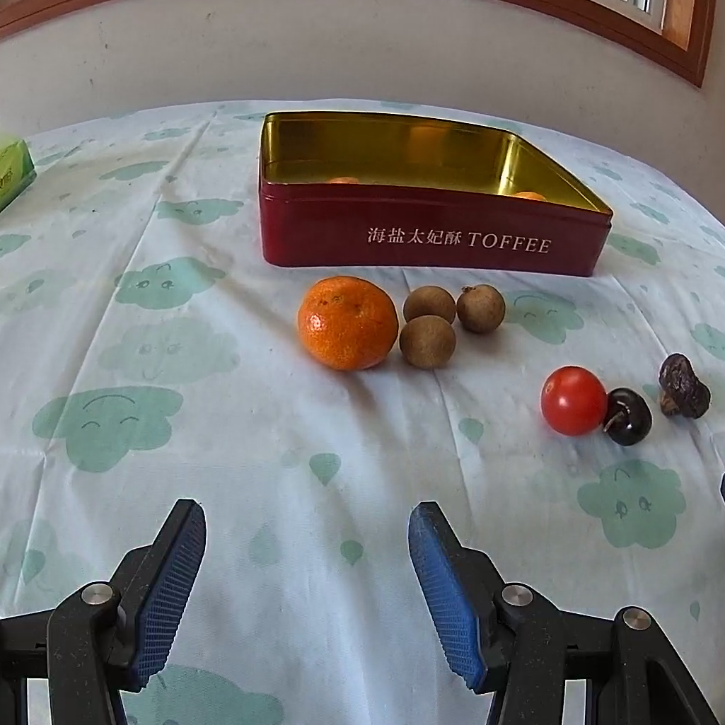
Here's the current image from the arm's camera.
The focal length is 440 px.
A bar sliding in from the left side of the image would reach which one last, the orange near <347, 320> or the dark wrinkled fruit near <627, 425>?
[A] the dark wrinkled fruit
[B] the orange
[A]
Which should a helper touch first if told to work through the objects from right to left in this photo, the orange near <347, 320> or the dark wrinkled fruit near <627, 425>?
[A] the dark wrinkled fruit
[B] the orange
[A]
